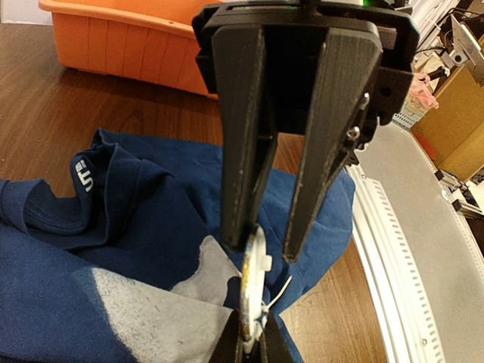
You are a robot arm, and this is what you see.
end effector approach offset of the orange tub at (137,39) (cm):
23
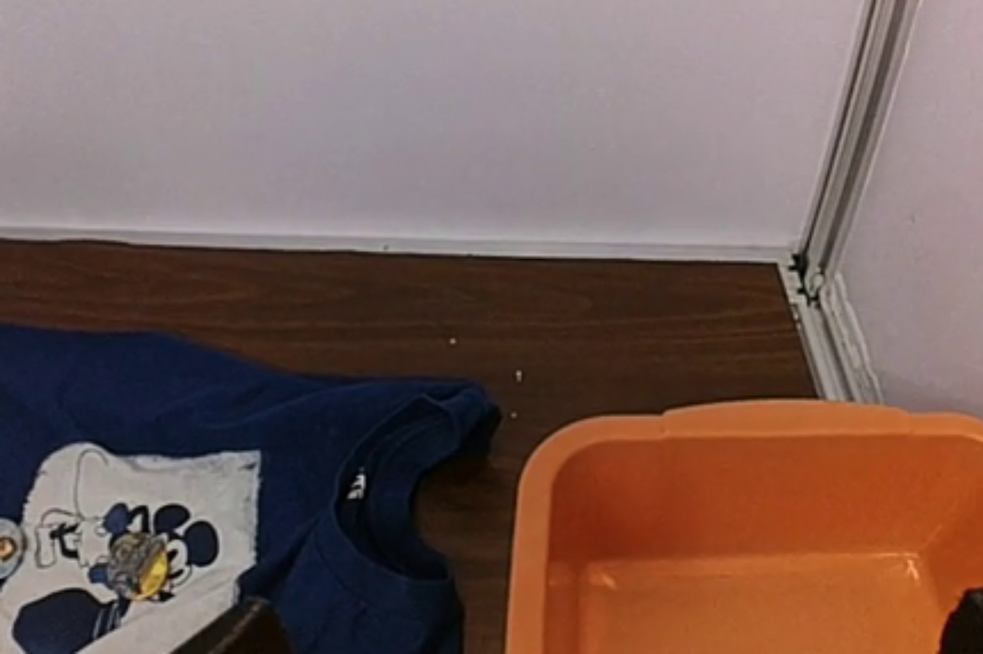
end effector approach offset of the orange tub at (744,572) (cm):
25
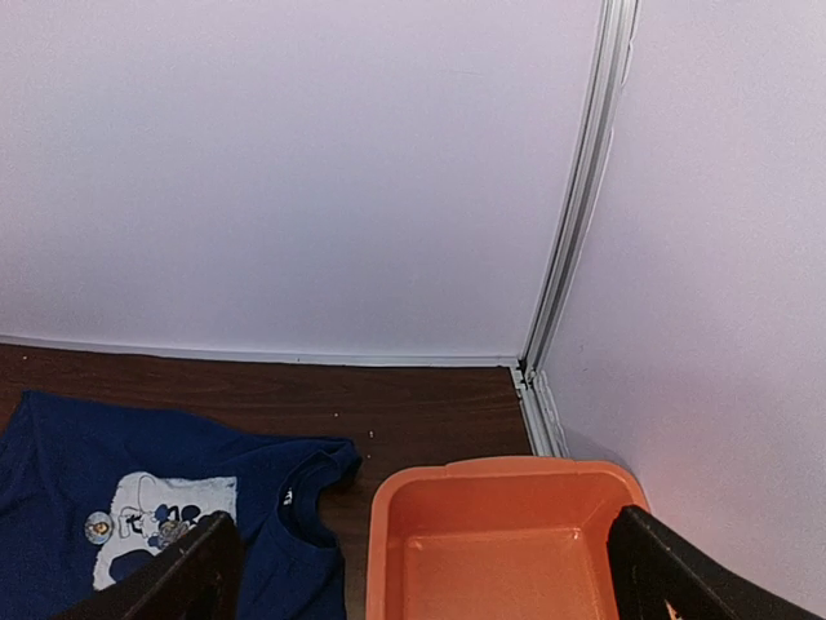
end effector approach offset of the orange tub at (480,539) (cm):
25
